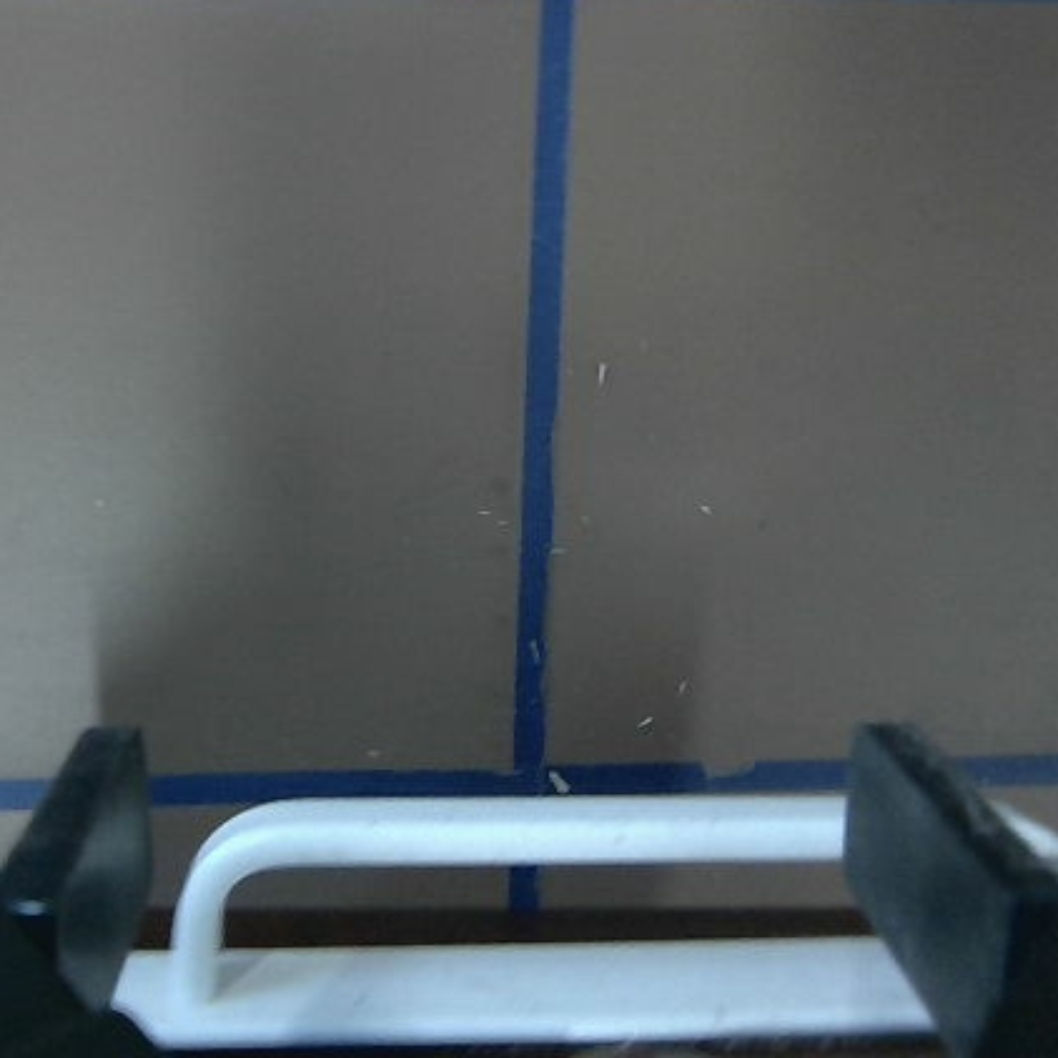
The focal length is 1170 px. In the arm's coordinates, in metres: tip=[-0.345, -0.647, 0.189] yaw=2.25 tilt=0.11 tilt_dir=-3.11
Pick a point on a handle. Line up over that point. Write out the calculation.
Handle: pixel (595, 828)
Where the gripper would land: (426, 507)
Offset right in the image ~ 0.022 m
Offset up in the image ~ -0.033 m
Image right, in the arm's axes = (cos(yaw), sin(yaw)) = (cos(2.25), sin(2.25)) = (-0.628, 0.778)
Image up, in the arm's axes = (-sin(yaw), cos(yaw)) = (-0.778, -0.628)
Move = offset right * image right + offset up * image up = 0.022 * (-0.628, 0.778) + (-0.033) * (-0.778, -0.628) = (0.012, 0.038) m
New position = tip + move = (-0.345, -0.647) + (0.012, 0.038) = (-0.333, -0.609) m
Distance to move = sqrt(0.012**2 + 0.038**2) = 0.040 m
Lined up before moving (within 0.02 m)? 0.040 >= 0.02, so no
